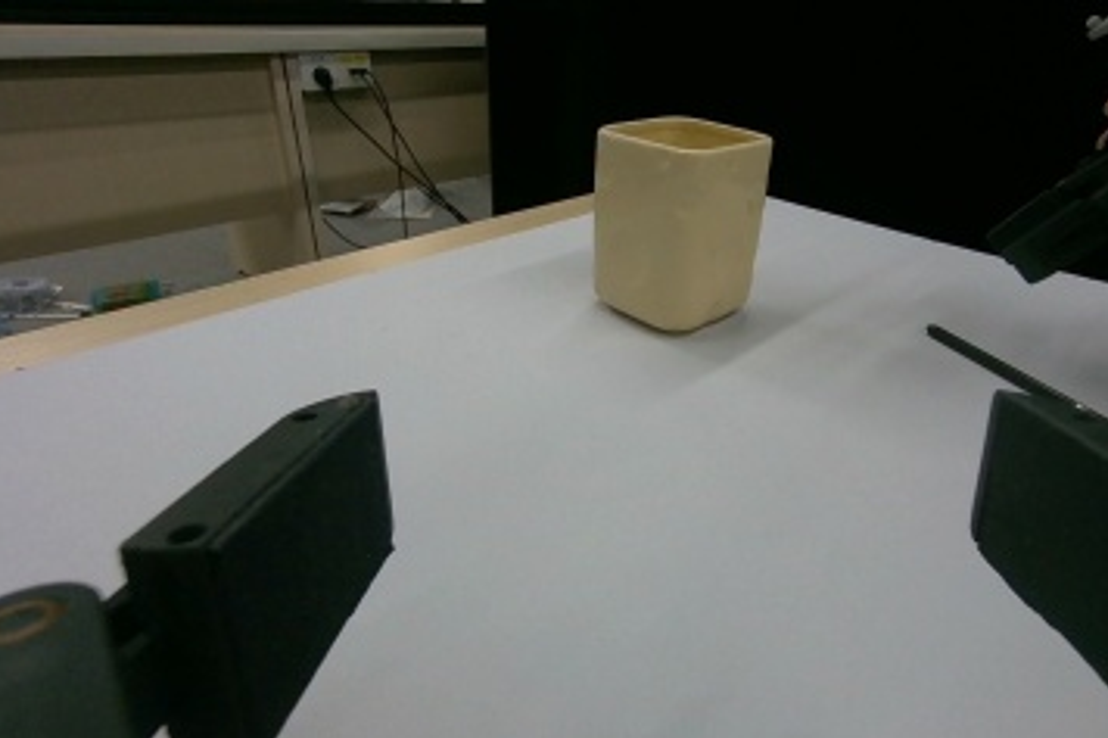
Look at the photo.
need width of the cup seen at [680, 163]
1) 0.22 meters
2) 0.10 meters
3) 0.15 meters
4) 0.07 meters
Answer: 2)
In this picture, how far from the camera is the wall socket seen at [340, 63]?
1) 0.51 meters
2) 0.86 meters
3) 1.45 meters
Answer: 3)
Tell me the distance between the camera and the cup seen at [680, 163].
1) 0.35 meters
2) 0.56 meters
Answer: 1)
